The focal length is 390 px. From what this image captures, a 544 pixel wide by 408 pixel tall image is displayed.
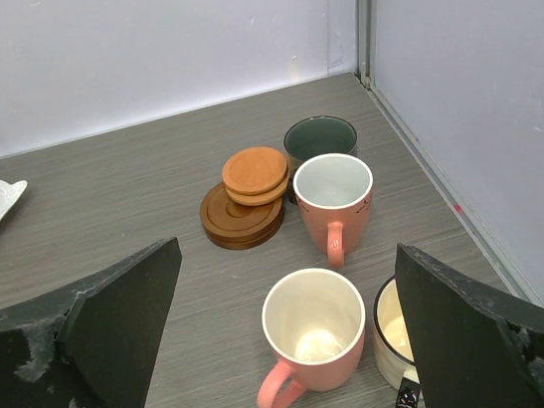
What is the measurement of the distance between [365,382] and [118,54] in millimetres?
624

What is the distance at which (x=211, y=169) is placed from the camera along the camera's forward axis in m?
0.606

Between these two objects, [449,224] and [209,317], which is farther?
[449,224]

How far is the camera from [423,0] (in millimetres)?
507

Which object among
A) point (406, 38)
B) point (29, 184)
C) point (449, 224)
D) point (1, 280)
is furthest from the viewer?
point (29, 184)

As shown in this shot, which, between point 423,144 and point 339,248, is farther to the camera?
point 423,144

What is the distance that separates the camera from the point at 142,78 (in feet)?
2.296

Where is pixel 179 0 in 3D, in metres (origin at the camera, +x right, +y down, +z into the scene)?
(-0.148, -0.326, 0.629)

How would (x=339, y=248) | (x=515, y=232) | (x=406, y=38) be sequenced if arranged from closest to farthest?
(x=339, y=248) < (x=515, y=232) < (x=406, y=38)

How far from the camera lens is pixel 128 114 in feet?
2.432

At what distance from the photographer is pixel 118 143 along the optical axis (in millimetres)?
692

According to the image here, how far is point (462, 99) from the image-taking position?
1.543ft

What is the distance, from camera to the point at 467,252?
0.434 metres

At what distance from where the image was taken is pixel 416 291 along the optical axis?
12.1cm

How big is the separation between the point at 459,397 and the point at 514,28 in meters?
0.395

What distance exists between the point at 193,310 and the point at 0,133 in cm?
54.5

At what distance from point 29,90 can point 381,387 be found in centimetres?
70.6

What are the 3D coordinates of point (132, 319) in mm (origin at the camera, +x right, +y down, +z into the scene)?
(-39, 32, 110)

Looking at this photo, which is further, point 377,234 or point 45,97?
point 45,97

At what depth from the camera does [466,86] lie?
45.7 centimetres

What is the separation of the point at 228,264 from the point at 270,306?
170mm

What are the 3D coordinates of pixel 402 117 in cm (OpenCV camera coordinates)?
(22.2, -14.7, 65.2)

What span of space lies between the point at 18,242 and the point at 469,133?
628 mm
